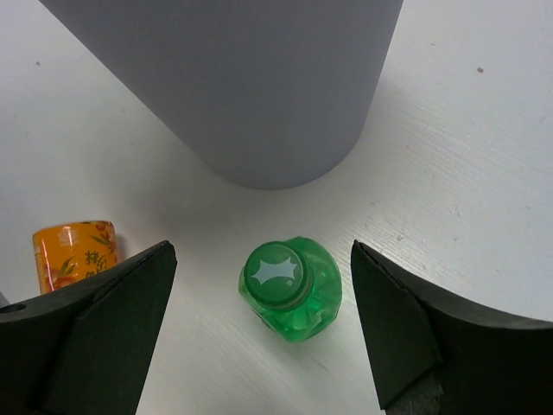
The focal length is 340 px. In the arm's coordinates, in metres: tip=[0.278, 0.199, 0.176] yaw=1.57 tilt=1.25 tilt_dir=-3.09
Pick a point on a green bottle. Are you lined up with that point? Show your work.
Green bottle: pixel (290, 281)
Spot straight below the gripper: (262, 250)
Gap right in the image: about 0.012 m
Gap up in the image: about -0.014 m
Image right, in the arm's axes = (cos(yaw), sin(yaw)) = (cos(1.57), sin(1.57)) = (0.001, 1.000)
Image up, in the arm's axes = (-sin(yaw), cos(yaw)) = (-1.000, 0.001)
Move = gap right * image right + gap up * image up = 0.012 * (0.001, 1.000) + (-0.014) * (-1.000, 0.001) = (0.014, 0.012) m
Target = tip + move = (0.278, 0.199) + (0.014, 0.012) = (0.292, 0.211) m
Distance to move = sqrt(0.014^2 + 0.012^2) = 0.018 m
Lined up (within 0.02 m)? 0.018 < 0.02, so yes
